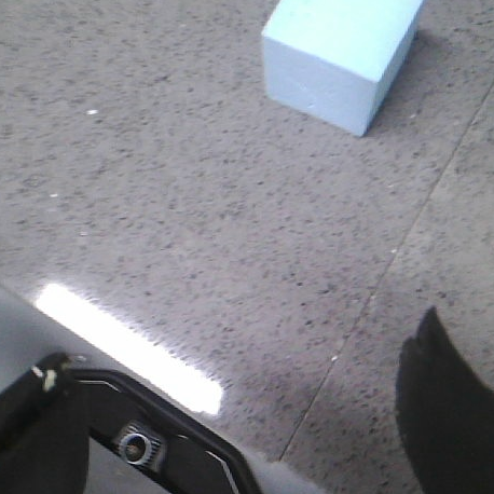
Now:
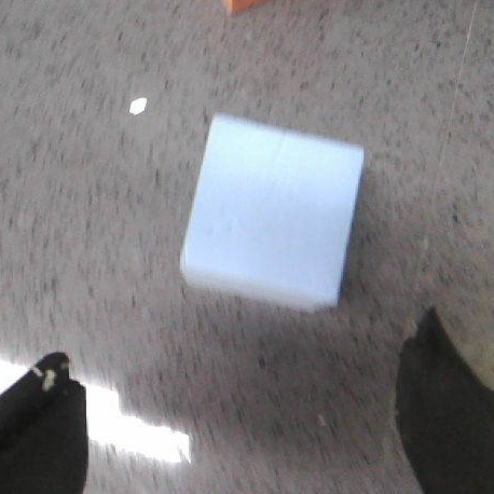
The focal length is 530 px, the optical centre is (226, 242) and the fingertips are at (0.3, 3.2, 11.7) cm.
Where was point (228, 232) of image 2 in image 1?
[303, 18]
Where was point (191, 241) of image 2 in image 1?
[273, 20]
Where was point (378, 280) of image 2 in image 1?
[430, 127]
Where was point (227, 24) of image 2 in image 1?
out of view
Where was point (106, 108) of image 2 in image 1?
out of view
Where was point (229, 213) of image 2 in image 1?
[308, 5]
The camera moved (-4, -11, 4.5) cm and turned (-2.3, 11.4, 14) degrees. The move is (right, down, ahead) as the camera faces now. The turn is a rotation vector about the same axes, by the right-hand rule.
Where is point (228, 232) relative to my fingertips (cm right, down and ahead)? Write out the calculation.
In image 1: (303, 18)
Lens distortion: small
With the camera's turn undone = (303, 18) rotated by (2.3, -11.4, -14) degrees = (138, -7)
Parallax in y = -7 - 232 = -239 px
Pixels from centre = -7 - 242 = -249 px
Depth = (focal length * move down - pixels from centre * move ahead) / parallax = (530 * (-11) - (-249) * 4.5) / (-239) = (-5830 - (-1120.5)) / (-239) = -4709.5 / (-239) = 19.7 cm
Right of the camera = (x - centre x) * depth / focal length = (228 - 226) * 19.7 / 530 = 0.1 cm
Down from the camera = (y - centre y) * depth / focal length = (232 - 242) * 19.7 / 530 = -0.4 cm
Offset = (right, down, depth) - fingertips = (0.1, -0.4, 19.7) - (0.3, 3.2, 11.7) = (-0.2, -3.6, 8.0) cm
Would the fingertips close on that exact spot? no
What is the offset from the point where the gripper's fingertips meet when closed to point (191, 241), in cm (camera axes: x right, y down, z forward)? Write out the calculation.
In image 1: (273, 20)
Lens distortion: small
With the camera's turn undone = (273, 20) rotated by (2.3, -11.4, -14) degrees = (108, 0)
Parallax in y = 0 - 241 = -241 px
Pixels from centre = 0 - 242 = -242 px
Depth = (focal length * move down - pixels from centre * move ahead) / parallax = (530 * (-11) - (-242) * 4.5) / (-241) = (-5830 - (-1089)) / (-241) = -4741 / (-241) = 19.7 cm
Right of the camera = (x - centre x) * depth / focal length = (191 - 226) * 19.7 / 530 = -1.3 cm
Down from the camera = (y - centre y) * depth / focal length = (241 - 242) * 19.7 / 530 = 0.0 cm
Offset = (right, down, depth) - fingertips = (-1.3, 0.0, 19.7) - (0.3, 3.2, 11.7) = (-1.6, -3.2, 8.0) cm
Would the fingertips close on that exact spot? no
